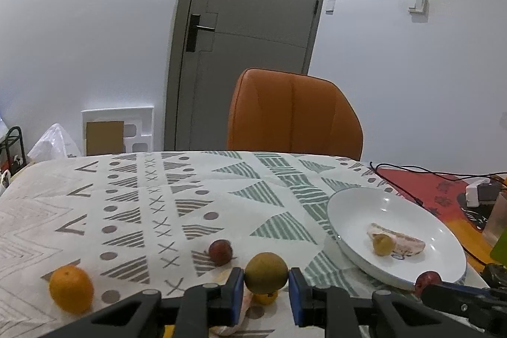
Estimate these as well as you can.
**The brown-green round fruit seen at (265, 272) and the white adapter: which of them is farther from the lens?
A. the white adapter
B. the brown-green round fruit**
A. the white adapter

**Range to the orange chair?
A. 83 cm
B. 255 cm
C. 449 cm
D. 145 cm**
A. 83 cm

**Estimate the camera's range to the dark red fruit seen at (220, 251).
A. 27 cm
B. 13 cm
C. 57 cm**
A. 27 cm

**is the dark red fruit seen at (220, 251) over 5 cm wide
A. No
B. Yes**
A. No

